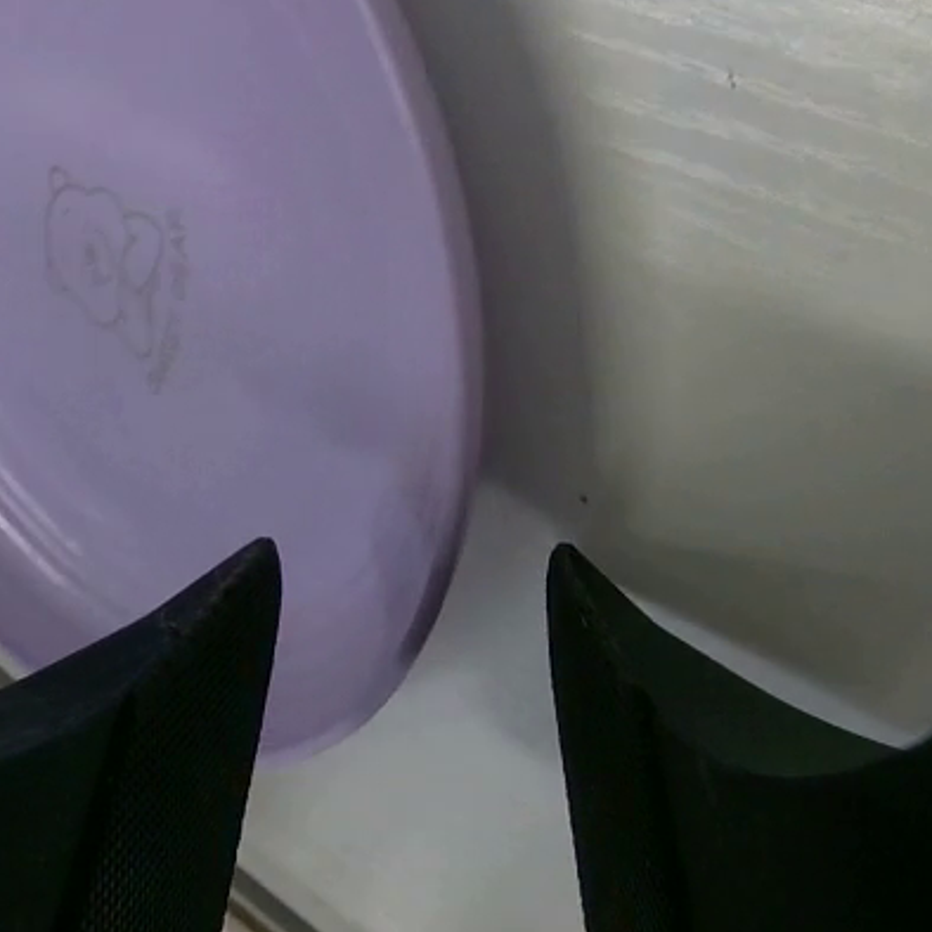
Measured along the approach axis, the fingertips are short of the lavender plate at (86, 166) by 7.4 centimeters.
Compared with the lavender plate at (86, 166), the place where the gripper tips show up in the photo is lower.
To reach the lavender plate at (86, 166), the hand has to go left.
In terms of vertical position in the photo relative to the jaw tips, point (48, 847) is further down.
